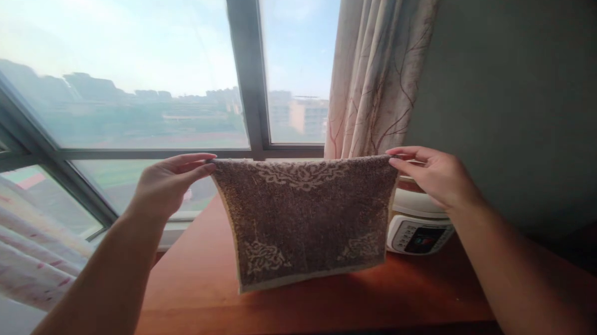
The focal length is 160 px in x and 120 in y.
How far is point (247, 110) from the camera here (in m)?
0.625

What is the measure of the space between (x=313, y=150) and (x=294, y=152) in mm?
90

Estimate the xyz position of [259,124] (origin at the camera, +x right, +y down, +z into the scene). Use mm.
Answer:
(-169, -244, 672)

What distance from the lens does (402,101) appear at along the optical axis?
19.21 inches

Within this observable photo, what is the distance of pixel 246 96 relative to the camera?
1.934 ft

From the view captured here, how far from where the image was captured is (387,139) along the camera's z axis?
0.567 meters

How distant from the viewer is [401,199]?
31.3 centimetres

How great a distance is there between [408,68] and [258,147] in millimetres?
645

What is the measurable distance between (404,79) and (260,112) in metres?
0.513

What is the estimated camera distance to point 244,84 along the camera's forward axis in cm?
56.7

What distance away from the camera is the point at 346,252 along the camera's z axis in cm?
34.9

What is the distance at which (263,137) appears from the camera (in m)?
0.719

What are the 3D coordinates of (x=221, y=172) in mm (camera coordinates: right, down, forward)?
(-135, 12, 284)

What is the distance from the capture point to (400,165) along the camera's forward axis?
241 millimetres

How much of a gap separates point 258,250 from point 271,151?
0.549 m

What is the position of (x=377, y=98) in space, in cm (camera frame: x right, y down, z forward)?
(29.0, -33.7, 55.6)

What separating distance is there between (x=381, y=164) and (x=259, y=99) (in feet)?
1.860

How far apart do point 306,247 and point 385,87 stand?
0.669 m
